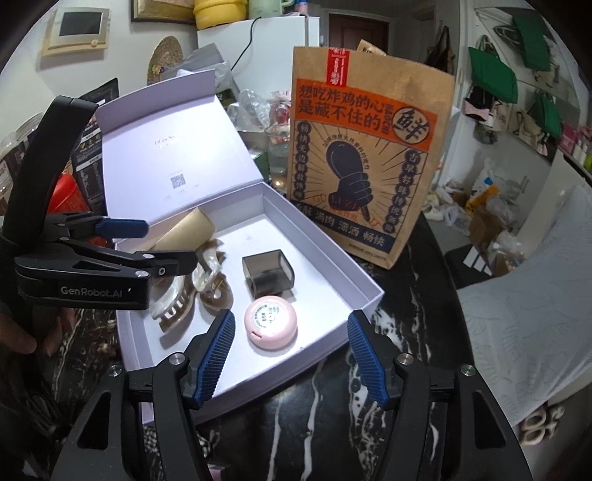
From this vantage point, how far off is the spot at (362, 241)?
A: 115 millimeters
B: 258 millimeters
C: 172 millimeters
D: 77 millimeters
B
depth of the spot at (131, 128)
A: 266 millimeters
B: 162 millimeters
A
Identify the one closer to the camera: the spot at (358, 341) or the spot at (182, 311).
A: the spot at (182, 311)
B: the spot at (358, 341)
B
Roughly how far is the spot at (387, 242) from the spot at (358, 341) in the actual scene?
A: 385 millimeters
B: 179 millimeters
C: 39 millimeters
D: 83 millimeters
B
Which object lies further away from the lens, the spot at (360, 252) or the spot at (266, 347)?
A: the spot at (266, 347)
B: the spot at (360, 252)
B
What depth would a depth sensor at the camera report for the spot at (387, 242)?
A: 241 millimeters
B: 143 millimeters
A
